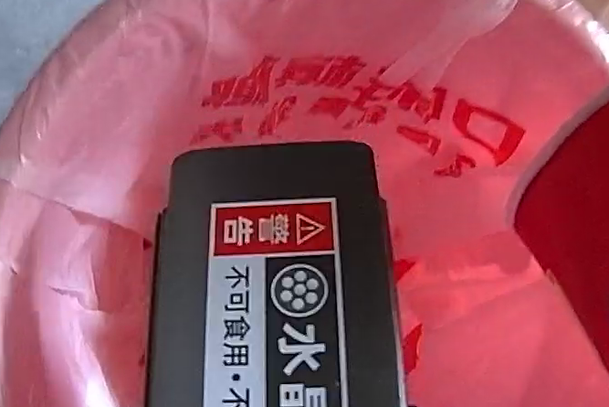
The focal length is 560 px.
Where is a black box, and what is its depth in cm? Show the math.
Location: (274, 396)
Opposite edges: (148, 373), (401, 377)
Size in pixels = sqrt((401 - 148)^2 + (377 - 373)^2) = 253 px
Real size: about 4.9 cm
Distance = focal length * real size / size in pixels = 560 * 4.9 / 253 = 10.8 cm
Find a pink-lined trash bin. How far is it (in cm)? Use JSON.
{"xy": [421, 45], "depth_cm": 19.8}
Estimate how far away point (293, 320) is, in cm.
11.1
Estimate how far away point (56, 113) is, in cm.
13.1
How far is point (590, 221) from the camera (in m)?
0.12
